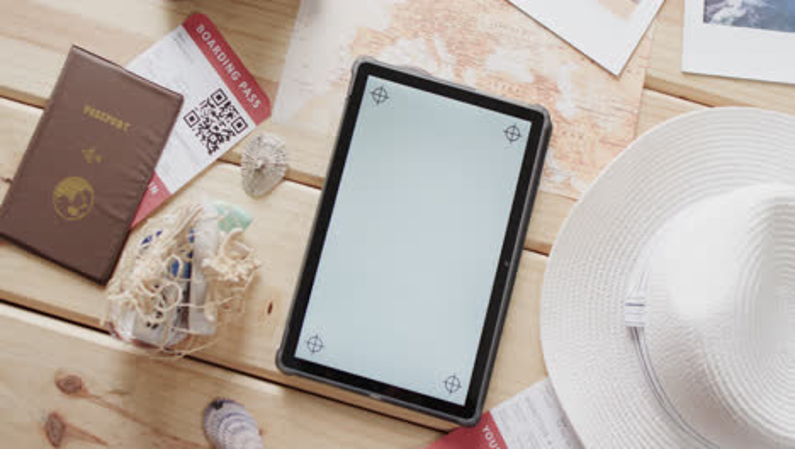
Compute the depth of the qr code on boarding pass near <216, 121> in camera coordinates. 27.3 in
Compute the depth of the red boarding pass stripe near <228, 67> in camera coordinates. 27.4 in
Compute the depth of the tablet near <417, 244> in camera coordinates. 26.1 in
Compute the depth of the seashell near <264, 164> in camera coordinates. 26.9 in
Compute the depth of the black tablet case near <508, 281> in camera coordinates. 26.1 in
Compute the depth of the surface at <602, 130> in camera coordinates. 27.5 in
